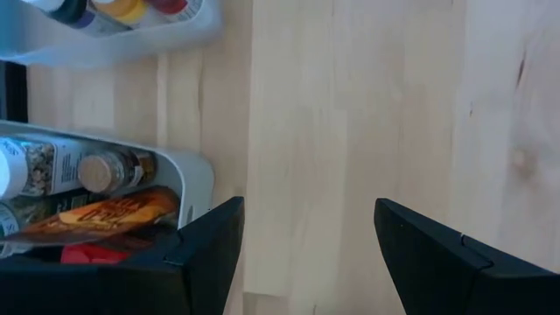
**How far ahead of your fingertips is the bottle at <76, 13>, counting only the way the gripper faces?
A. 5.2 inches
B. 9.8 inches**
A

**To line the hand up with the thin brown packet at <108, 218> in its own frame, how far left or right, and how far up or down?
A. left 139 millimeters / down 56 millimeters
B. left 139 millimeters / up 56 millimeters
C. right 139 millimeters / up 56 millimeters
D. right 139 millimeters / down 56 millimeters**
A

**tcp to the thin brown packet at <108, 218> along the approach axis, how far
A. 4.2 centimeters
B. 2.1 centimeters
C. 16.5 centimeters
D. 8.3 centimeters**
D

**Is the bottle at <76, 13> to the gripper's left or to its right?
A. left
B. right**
A

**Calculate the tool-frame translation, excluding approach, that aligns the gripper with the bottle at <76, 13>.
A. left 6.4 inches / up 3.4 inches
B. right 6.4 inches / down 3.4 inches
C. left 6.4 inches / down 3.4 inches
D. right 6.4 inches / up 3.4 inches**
A

